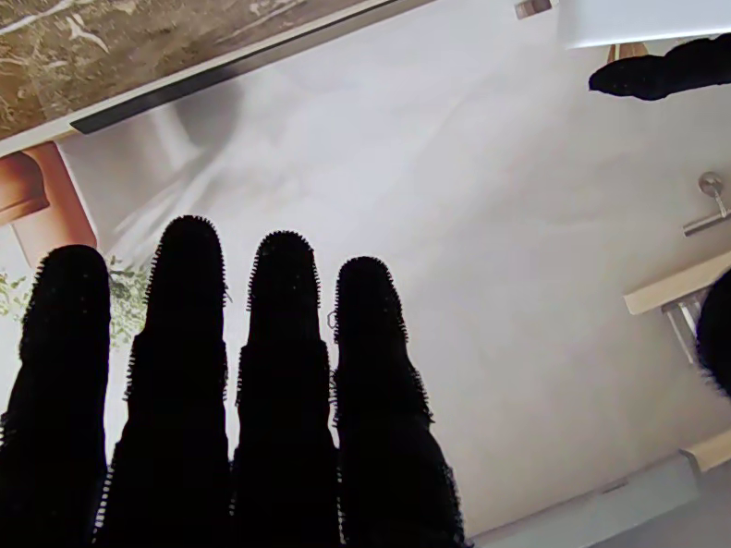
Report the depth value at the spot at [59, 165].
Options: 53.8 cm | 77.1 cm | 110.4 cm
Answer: 53.8 cm
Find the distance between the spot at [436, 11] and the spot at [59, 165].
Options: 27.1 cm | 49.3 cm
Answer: 49.3 cm
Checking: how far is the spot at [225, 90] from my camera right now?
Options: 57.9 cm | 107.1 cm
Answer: 57.9 cm
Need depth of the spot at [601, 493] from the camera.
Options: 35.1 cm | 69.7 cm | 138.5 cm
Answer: 69.7 cm
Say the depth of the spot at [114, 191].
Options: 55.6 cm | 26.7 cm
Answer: 55.6 cm
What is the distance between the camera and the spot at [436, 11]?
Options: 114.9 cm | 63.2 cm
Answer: 63.2 cm
